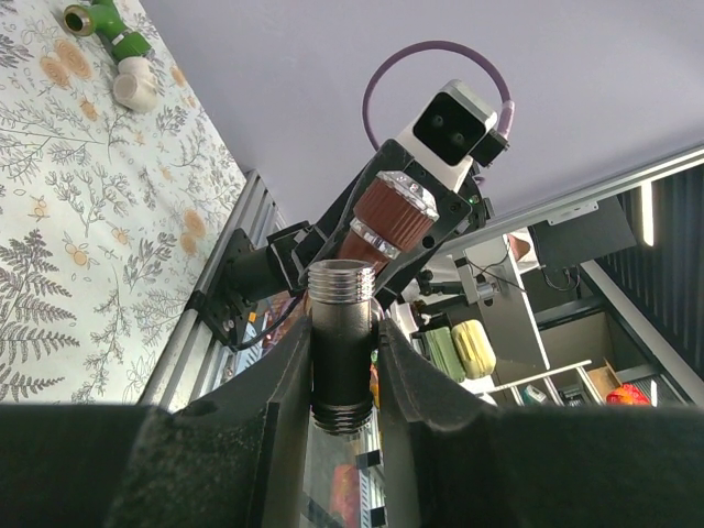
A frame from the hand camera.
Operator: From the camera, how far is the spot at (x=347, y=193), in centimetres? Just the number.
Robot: 28.6
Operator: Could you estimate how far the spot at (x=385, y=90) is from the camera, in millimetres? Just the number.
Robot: 734
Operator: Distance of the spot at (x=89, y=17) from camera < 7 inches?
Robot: nope
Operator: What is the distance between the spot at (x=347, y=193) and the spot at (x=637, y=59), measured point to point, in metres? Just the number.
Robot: 0.712
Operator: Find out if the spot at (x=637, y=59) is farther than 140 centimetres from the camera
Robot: nope
